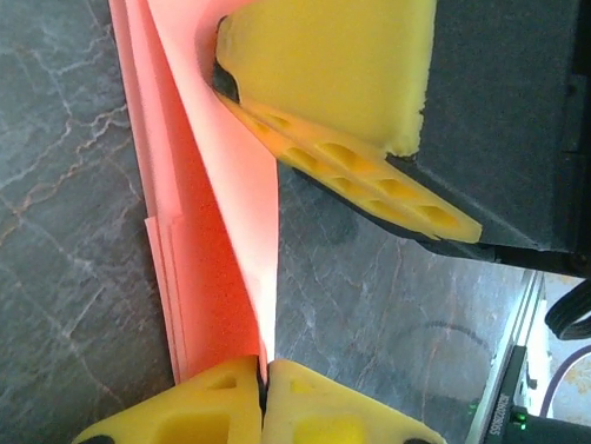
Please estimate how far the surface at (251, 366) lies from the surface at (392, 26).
6.4 centimeters
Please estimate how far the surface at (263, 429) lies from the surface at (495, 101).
6.4 centimeters
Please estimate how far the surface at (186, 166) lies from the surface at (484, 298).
27.6 centimeters
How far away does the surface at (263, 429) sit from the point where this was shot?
6.7 centimeters
